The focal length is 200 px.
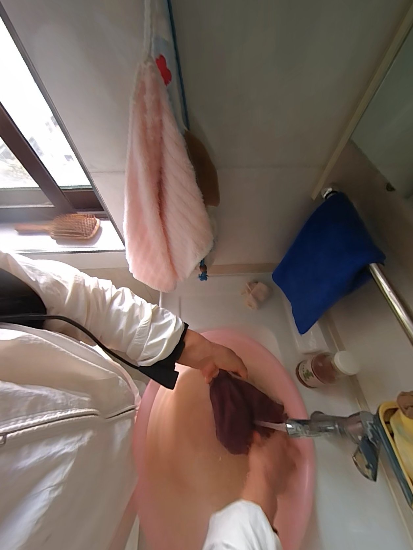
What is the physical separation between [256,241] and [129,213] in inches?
13.69

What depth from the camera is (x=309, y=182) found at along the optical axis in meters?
0.401

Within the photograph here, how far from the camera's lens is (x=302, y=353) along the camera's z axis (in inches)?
21.35

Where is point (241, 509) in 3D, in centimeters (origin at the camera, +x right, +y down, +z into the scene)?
(4.8, 32.4, 27.3)

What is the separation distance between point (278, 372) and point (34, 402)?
0.497 meters

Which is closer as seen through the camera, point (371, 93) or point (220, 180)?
point (371, 93)

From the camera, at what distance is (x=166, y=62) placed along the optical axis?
0.755 ft

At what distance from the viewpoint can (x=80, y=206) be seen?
23.64 inches

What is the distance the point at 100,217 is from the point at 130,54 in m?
0.375

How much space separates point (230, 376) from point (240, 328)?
14.4 cm

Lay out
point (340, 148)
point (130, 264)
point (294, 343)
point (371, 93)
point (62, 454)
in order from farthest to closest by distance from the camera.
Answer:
point (294, 343) > point (130, 264) > point (340, 148) > point (371, 93) > point (62, 454)

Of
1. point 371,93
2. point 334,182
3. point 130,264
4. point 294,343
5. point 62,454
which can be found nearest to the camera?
point 62,454

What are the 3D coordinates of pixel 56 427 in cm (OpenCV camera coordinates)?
(-11.1, 11.3, 14.6)

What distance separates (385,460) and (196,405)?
0.389m

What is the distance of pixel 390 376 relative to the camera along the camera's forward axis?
36.3cm

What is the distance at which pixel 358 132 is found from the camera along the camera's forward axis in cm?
39.4

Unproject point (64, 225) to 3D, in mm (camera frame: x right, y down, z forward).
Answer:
(-382, -133, 531)

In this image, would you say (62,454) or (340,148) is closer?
(62,454)

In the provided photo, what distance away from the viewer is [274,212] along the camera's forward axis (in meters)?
0.473

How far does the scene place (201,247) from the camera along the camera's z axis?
33.0 cm

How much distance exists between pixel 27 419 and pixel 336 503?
1.949ft

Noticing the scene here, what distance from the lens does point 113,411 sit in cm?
22.6

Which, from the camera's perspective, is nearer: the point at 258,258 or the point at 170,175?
the point at 170,175
